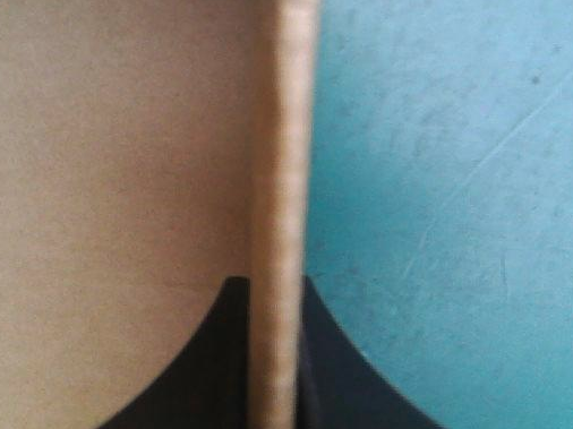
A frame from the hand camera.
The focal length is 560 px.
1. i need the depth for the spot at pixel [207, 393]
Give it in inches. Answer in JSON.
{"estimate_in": 3.0}
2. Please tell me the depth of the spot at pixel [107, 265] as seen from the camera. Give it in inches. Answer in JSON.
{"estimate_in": 6.6}
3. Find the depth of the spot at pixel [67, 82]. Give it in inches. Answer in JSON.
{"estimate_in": 6.0}
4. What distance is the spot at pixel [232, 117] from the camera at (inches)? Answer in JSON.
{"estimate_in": 6.1}
